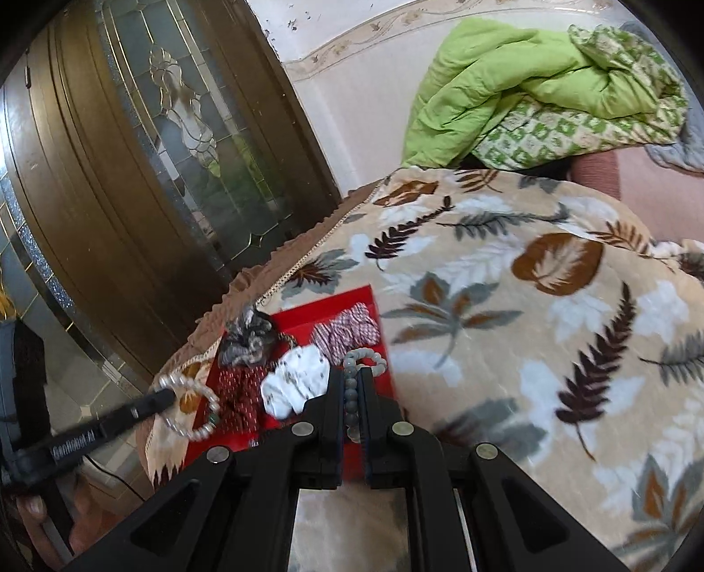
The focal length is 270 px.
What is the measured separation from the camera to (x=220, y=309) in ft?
1.67

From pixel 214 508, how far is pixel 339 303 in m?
0.33

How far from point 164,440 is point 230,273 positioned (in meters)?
0.64

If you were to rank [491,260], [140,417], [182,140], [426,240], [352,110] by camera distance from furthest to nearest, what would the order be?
[352,110] > [182,140] > [426,240] > [491,260] > [140,417]

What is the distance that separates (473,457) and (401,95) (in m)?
0.95

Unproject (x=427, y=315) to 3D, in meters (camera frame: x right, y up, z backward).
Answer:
(0.095, -0.036, -0.332)

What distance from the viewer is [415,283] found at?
387 mm

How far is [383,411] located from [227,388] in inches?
10.40

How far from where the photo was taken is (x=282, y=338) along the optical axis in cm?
36.8

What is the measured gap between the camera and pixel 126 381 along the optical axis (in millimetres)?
598

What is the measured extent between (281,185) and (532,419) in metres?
0.98

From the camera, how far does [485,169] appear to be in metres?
0.48

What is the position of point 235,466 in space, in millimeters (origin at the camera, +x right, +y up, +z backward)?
(-34, -52, -62)

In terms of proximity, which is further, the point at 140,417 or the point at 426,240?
the point at 426,240

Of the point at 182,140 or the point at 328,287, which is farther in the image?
the point at 182,140

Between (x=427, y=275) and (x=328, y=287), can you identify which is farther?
(x=328, y=287)

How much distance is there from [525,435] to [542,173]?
1.584ft

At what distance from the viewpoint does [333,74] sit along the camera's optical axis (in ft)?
2.60

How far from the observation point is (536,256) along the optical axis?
0.33 metres

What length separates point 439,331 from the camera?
1.008 feet

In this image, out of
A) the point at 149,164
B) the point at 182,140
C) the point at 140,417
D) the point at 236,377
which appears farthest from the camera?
the point at 182,140

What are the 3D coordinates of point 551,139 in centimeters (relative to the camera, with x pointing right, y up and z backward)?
(37.6, 28.4, -35.6)

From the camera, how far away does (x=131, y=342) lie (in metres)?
0.61
